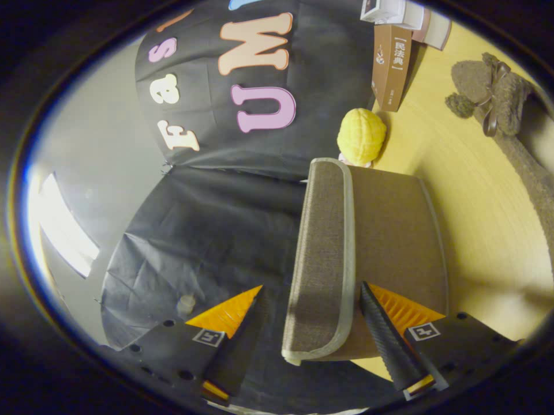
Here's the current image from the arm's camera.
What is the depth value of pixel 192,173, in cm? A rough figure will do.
It's 116 centimetres away.
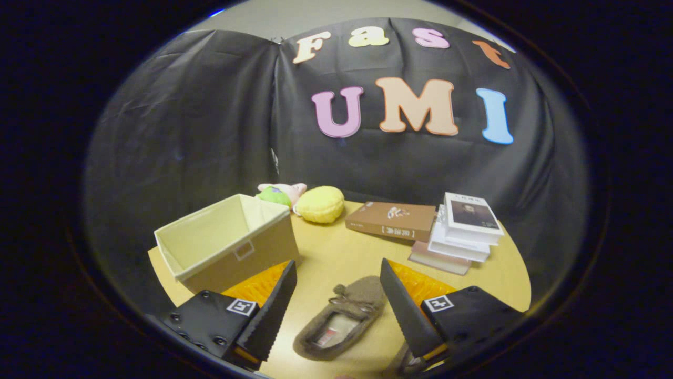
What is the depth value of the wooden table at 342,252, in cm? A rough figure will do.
It's 44 centimetres away.
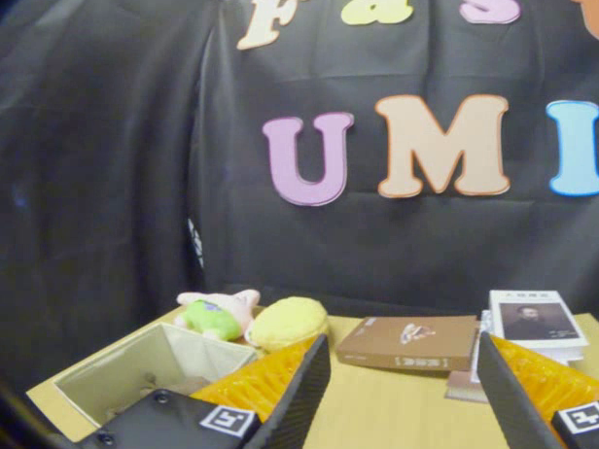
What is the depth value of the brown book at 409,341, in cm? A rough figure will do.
It's 53 centimetres away.
